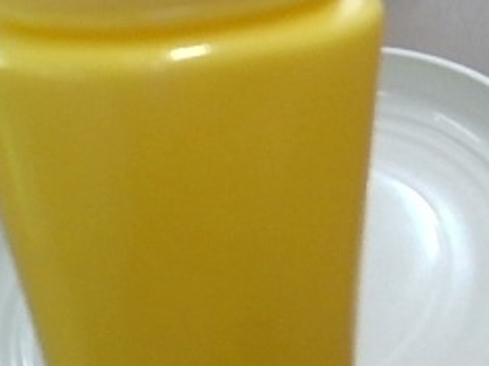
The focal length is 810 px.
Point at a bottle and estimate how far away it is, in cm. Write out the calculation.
Position in the image: (171, 290)
Opposite edges: (8, 236), (359, 260)
Apparent size = √((359 − 8)² + (260 − 236)²) = 352 px
True size ≈ 3.9 cm
Depth = focal length × true size / apparent size = 810 × 3.9 / 352 = 9.0 cm
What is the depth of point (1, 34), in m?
0.077
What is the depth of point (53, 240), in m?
0.083
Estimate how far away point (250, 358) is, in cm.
9.0
